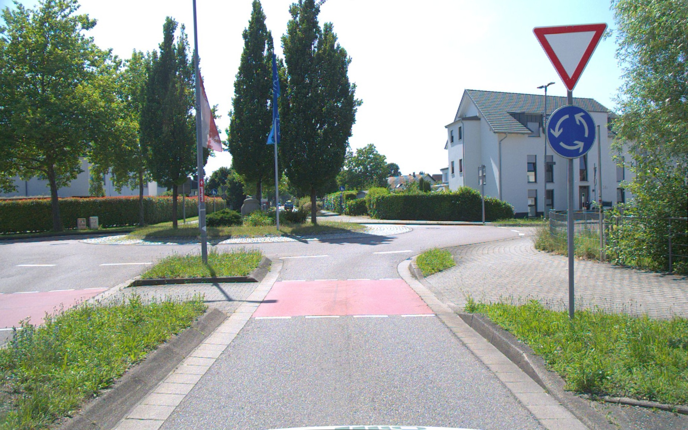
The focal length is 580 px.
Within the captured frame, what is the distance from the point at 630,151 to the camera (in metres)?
11.9

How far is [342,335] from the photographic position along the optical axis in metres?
7.05

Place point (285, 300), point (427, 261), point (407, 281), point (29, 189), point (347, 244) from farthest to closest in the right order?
1. point (29, 189)
2. point (347, 244)
3. point (427, 261)
4. point (407, 281)
5. point (285, 300)

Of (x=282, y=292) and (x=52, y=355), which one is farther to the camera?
(x=282, y=292)

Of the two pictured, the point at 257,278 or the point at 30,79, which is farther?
the point at 30,79

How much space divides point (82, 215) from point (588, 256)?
44.7 m

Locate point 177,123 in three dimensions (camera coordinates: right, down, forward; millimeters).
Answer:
(-8246, -4007, 27700)

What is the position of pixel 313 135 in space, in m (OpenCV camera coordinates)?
(-1.74, -3.44, 27.34)

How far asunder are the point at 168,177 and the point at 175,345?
23.5 metres

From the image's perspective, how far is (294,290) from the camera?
1102 cm

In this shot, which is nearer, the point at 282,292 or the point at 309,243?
the point at 282,292

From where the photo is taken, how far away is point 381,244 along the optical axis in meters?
21.0

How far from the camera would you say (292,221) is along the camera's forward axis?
3016 centimetres

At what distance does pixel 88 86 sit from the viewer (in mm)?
34848

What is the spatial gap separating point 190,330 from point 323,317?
6.54ft

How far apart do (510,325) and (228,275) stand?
7.35 meters

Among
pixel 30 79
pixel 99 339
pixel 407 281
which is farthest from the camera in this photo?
pixel 30 79

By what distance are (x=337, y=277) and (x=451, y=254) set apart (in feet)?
15.0

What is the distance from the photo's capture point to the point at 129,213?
169 ft

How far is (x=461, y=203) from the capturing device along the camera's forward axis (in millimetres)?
43516

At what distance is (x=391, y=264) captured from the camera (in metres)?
15.6

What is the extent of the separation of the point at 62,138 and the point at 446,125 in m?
33.6

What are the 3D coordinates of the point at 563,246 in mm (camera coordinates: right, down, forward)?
(5712, 883, 15463)
